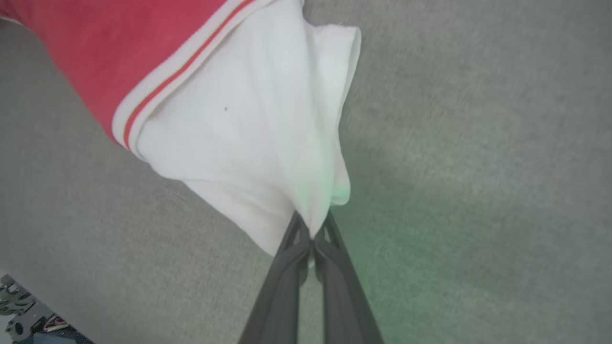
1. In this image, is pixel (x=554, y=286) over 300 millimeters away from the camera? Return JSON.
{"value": false}
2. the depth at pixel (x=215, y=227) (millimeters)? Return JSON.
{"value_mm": 152}
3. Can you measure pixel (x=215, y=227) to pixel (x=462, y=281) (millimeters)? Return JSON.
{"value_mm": 149}
